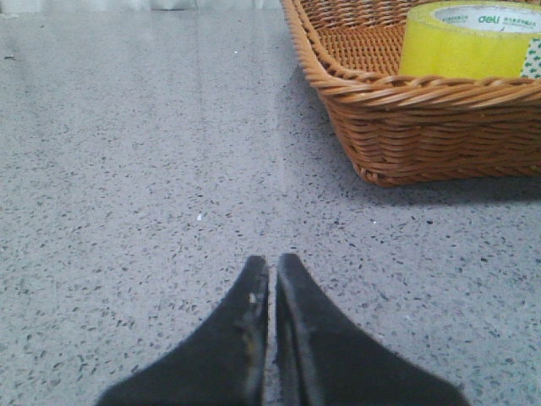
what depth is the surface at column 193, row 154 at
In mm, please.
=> 262 millimetres
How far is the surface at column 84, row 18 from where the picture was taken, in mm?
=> 561 millimetres
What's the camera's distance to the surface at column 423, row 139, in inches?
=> 7.6 inches
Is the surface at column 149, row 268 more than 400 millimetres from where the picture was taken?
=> no
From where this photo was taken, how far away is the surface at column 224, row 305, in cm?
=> 8.3 centimetres
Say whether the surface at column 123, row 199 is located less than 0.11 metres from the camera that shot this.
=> no
